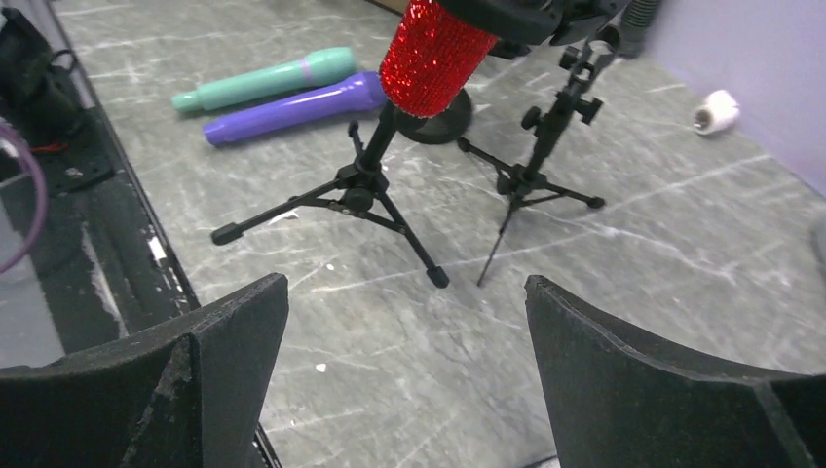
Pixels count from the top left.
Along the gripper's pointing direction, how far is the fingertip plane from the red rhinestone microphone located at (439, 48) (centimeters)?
About 9.1cm, forward only.
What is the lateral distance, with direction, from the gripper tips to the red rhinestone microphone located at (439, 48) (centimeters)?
Roughly 1.3cm to the right for the red rhinestone microphone located at (439, 48).
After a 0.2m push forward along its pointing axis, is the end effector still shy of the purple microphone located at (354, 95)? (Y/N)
Y.
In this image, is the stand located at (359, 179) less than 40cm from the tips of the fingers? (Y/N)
Y.
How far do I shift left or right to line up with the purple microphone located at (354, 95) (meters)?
Something like 0.078m to the left.
